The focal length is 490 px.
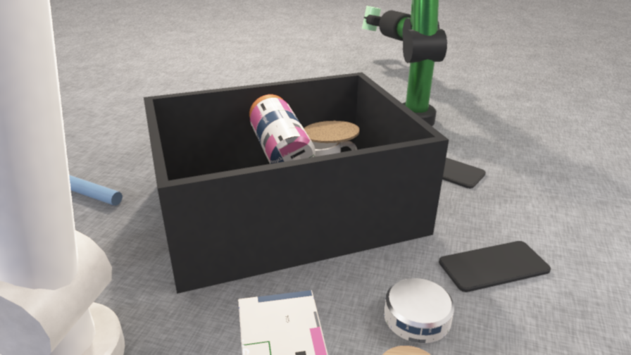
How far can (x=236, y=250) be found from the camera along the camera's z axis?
2.198ft

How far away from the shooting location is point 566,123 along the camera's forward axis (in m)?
1.155

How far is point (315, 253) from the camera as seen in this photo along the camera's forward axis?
2.369 feet

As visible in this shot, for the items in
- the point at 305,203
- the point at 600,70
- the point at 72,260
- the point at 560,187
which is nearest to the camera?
the point at 72,260

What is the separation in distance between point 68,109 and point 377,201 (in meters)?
0.866

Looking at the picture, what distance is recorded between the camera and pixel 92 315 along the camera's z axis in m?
0.591

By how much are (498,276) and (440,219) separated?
0.508 ft

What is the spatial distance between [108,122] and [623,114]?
122.9 cm

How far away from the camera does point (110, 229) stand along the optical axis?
31.25 inches

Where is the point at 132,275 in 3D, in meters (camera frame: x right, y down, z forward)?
(-0.261, 0.139, 0.703)

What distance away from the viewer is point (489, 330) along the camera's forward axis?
2.041 feet

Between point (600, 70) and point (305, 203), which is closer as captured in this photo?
point (305, 203)

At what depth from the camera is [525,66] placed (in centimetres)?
150.7

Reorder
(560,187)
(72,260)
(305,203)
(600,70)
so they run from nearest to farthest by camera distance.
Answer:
(72,260)
(305,203)
(560,187)
(600,70)

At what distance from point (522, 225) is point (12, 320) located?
0.717m

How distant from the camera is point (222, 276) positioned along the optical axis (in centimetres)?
68.4

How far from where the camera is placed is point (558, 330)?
0.623 meters

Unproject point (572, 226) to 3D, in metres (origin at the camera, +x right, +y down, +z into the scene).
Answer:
(0.423, 0.080, 0.811)

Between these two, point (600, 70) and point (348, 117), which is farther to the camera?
point (600, 70)

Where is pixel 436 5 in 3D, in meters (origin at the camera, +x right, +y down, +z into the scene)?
(0.252, -0.356, 1.022)

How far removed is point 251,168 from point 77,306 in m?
0.248

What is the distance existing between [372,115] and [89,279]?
0.554 m

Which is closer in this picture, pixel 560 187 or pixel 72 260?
pixel 72 260
